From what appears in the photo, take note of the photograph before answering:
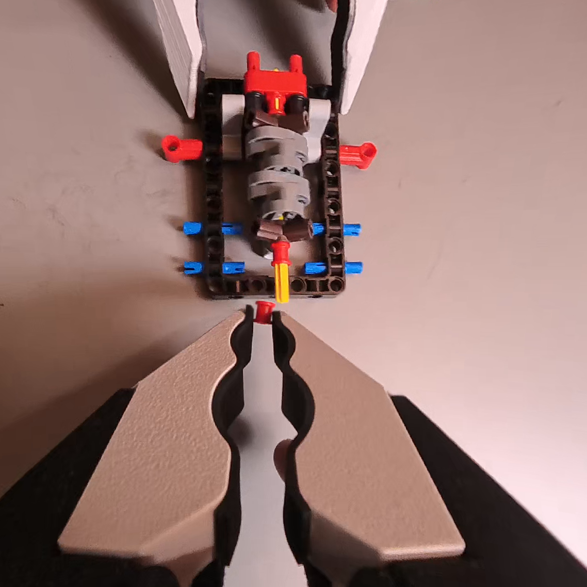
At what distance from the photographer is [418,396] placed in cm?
17.4

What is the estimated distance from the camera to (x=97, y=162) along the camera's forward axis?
6.79 inches

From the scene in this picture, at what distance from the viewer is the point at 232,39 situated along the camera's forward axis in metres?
0.198

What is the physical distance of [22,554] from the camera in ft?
0.179

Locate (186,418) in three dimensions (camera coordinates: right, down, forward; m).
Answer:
(-0.023, 0.027, 0.084)

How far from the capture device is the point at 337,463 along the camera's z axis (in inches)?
2.93

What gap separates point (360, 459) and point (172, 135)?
0.514 ft

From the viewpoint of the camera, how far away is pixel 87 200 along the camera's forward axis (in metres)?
0.168

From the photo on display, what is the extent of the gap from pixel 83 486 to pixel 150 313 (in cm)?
10.0

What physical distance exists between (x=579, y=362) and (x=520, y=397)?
0.034 m

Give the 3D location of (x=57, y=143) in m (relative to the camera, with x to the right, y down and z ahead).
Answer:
(-0.095, -0.059, 0.171)

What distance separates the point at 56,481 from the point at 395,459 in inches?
2.43

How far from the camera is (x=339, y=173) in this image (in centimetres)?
17.9

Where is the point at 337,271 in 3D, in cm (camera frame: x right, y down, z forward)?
(1.7, -0.7, 17.3)

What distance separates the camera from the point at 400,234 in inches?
7.52

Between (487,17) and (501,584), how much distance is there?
0.820 ft

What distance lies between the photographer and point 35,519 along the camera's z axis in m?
0.060
